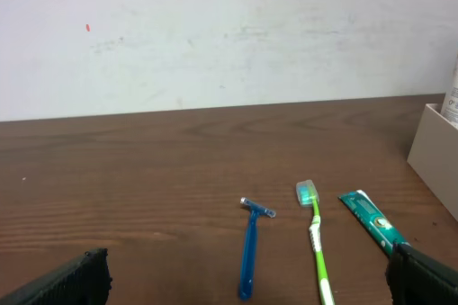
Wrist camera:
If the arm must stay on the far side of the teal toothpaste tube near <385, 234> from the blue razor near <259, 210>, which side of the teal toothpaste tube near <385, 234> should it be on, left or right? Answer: right
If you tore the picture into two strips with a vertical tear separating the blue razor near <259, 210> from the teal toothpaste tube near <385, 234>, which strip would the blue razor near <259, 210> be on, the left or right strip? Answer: left
